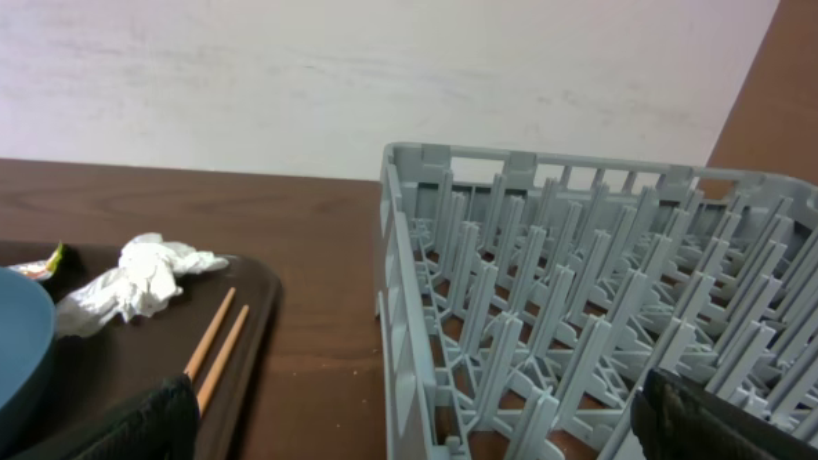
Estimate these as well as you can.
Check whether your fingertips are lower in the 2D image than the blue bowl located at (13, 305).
Yes.

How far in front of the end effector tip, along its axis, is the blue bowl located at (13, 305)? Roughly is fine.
Roughly 7 inches.

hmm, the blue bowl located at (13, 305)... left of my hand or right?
Should be left.

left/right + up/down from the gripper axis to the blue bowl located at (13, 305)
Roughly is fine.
You'd move 10 inches left and 3 inches down.

